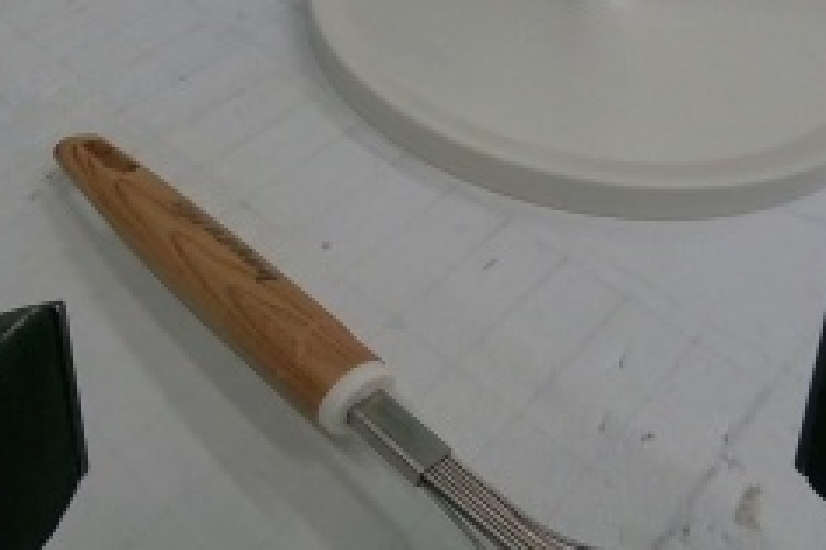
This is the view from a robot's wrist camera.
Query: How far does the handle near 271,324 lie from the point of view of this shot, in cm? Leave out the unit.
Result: 16
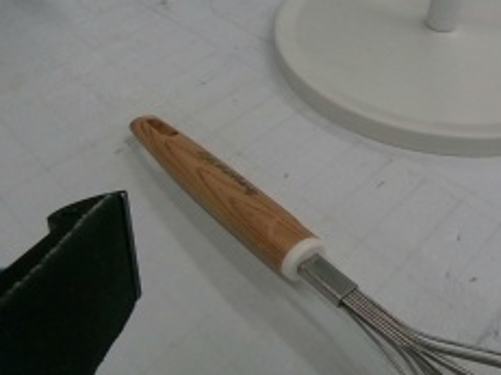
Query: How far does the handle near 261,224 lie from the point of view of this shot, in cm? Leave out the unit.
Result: 17
